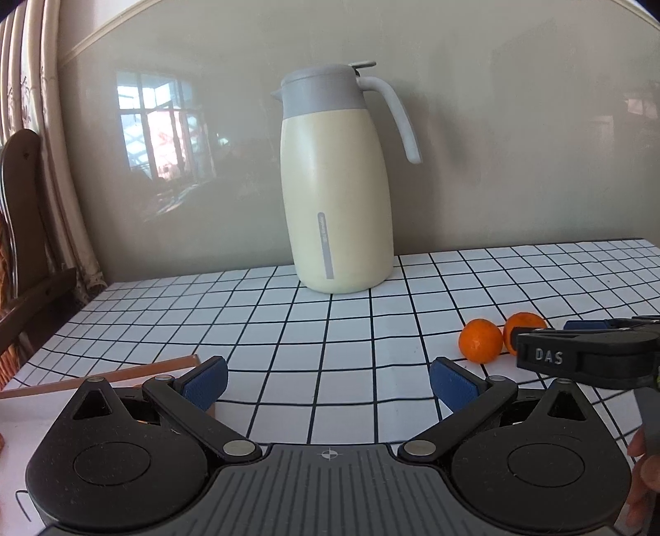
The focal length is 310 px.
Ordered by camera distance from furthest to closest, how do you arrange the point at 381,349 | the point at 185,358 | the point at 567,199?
the point at 567,199 → the point at 381,349 → the point at 185,358

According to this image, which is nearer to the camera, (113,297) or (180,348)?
(180,348)

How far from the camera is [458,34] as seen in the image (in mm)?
329

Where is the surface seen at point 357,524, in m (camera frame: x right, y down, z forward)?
(0.005, 0.040, 0.040)

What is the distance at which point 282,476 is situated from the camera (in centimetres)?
5.2

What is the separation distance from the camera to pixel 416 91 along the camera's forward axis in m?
0.386

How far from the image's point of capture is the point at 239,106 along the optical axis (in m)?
0.418

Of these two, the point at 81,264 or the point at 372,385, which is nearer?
the point at 372,385

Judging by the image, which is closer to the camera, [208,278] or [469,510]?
[469,510]

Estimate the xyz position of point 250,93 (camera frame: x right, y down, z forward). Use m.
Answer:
(-0.125, -0.301, 0.407)

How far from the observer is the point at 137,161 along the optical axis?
46.6 centimetres

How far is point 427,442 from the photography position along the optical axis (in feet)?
0.204

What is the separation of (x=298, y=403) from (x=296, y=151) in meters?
0.259

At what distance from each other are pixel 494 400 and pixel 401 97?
45.0cm

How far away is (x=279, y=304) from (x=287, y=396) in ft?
0.512

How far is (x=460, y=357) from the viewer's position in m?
0.253

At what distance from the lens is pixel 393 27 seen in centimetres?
33.9

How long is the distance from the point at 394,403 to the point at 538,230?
1.434 feet

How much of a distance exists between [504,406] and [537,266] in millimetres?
391

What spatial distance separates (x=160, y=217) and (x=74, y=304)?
30.5cm

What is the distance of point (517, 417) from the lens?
0.078 m

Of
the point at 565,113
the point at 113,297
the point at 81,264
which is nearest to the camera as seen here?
the point at 565,113

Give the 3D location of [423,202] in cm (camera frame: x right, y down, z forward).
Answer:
(14.6, -13.1, 46.1)
